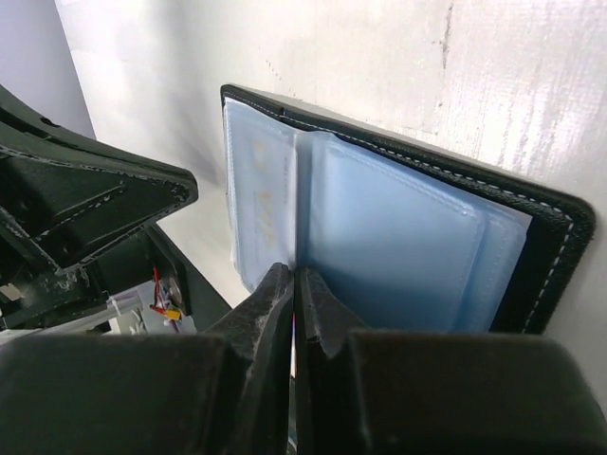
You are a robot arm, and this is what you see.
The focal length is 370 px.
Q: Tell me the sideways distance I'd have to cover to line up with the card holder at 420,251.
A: My estimate is 3.6 cm right.
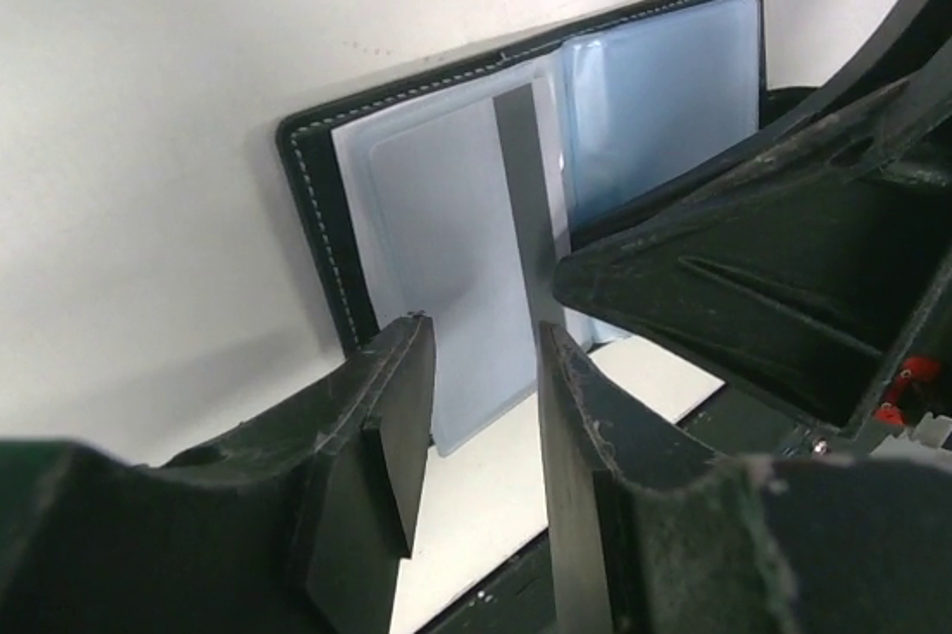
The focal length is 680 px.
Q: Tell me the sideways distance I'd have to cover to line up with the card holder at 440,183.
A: My estimate is 1.2 cm left.
